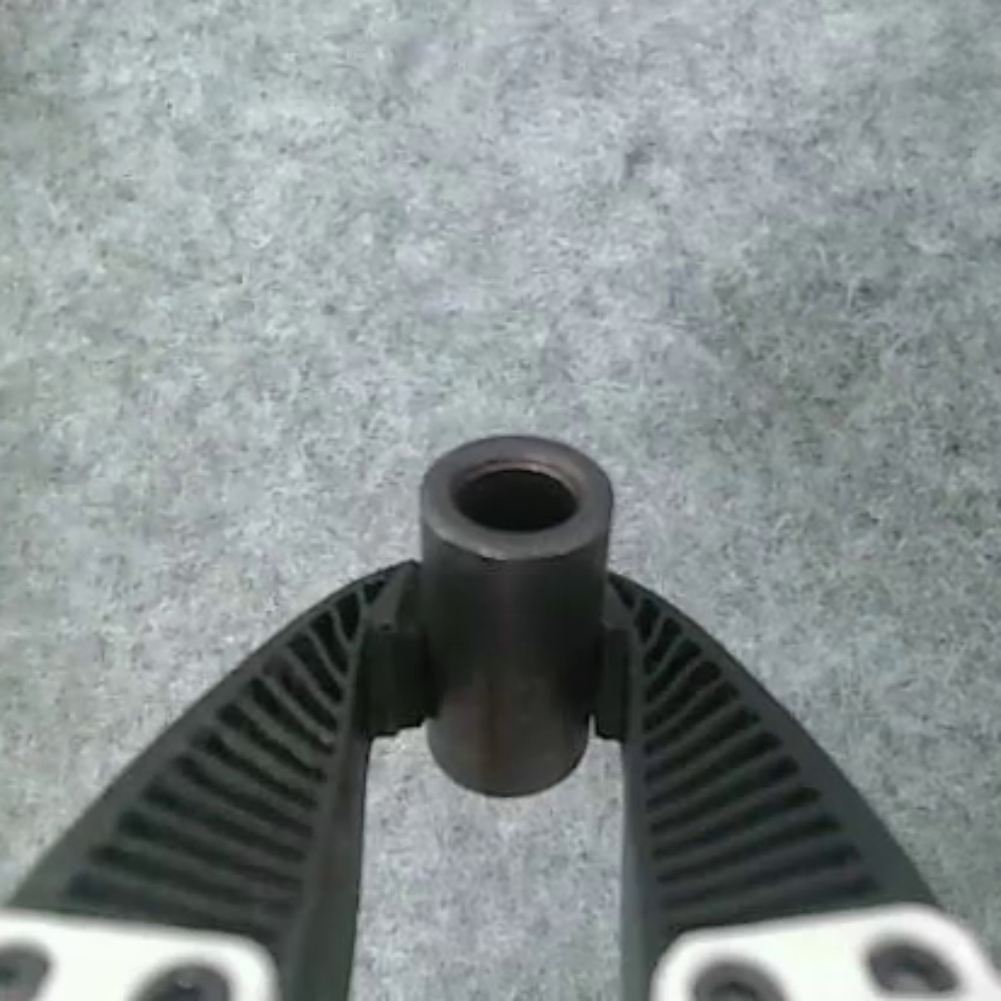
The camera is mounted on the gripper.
> Before the grasp: does the dark metal sleeve fit within a 50 mm grip aperture? Return JSON.
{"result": true}
> longest dimension the dark metal sleeve
[mm] Return JSON.
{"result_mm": 43}
> Estimate depth: the dark metal sleeve. [mm] Return JSON.
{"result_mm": 111}
